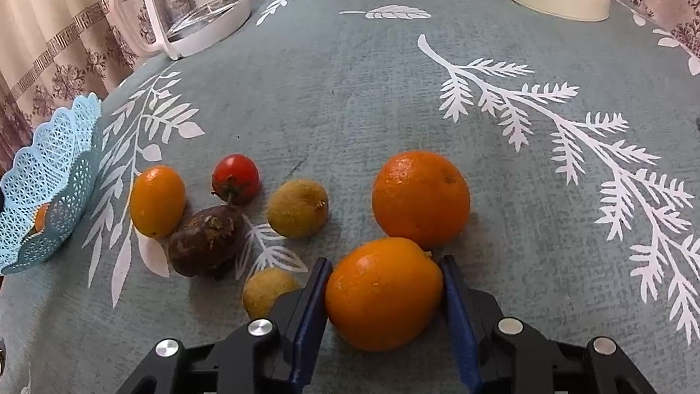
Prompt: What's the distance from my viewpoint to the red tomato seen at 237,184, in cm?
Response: 15.7

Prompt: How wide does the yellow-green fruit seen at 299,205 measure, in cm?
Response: 2.7

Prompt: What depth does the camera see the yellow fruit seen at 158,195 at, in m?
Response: 0.149

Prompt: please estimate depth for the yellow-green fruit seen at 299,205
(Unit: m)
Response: 0.134

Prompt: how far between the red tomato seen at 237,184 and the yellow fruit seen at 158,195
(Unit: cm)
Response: 5.1

